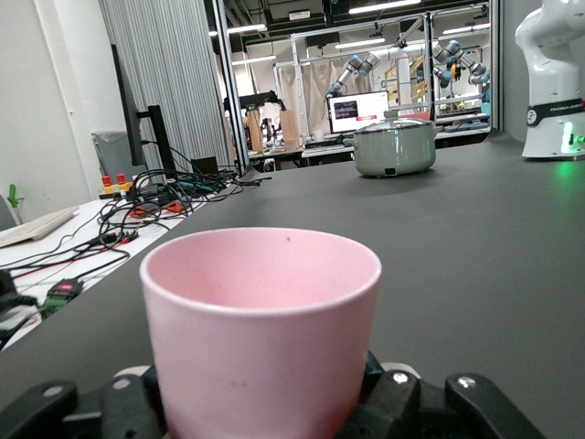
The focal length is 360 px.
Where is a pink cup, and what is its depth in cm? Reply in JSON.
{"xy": [260, 313], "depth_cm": 7.7}
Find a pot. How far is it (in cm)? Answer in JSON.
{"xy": [393, 146], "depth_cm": 99.9}
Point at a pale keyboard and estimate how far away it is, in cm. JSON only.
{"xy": [41, 226], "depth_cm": 98.2}
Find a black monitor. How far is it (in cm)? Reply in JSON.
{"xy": [132, 116], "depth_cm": 104.2}
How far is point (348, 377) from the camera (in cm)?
9.4
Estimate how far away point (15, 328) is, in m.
0.388
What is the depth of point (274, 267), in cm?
14.2
